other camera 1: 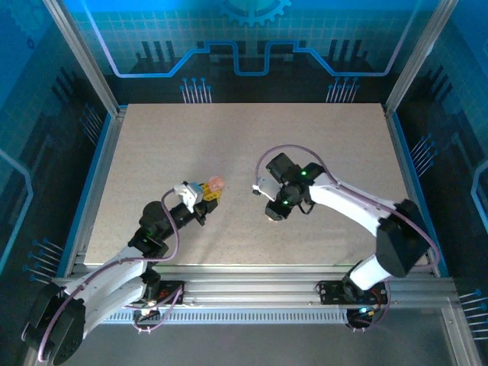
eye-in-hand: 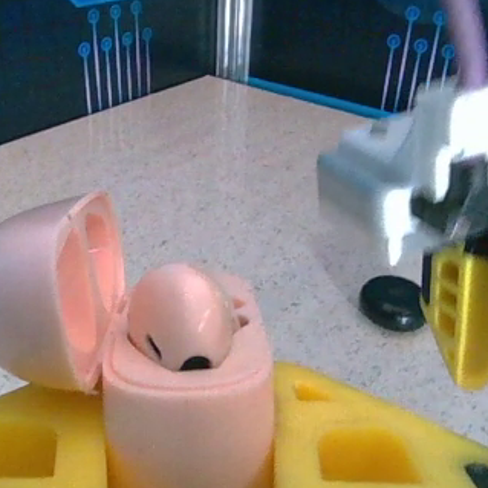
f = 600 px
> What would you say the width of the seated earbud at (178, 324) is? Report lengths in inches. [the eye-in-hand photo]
0.5in
